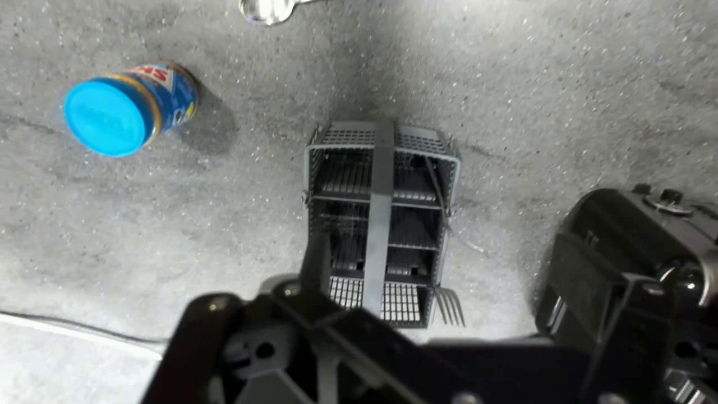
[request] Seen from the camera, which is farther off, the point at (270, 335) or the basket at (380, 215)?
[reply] The basket at (380, 215).
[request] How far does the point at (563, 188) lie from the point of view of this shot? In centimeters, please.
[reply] 53.0 centimeters.
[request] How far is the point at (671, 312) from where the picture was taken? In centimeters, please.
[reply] 10.6 centimeters.
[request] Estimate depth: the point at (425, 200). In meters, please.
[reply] 0.435 meters.
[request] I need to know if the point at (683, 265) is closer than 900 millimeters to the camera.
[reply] Yes.
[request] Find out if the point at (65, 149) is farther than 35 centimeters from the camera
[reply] Yes.
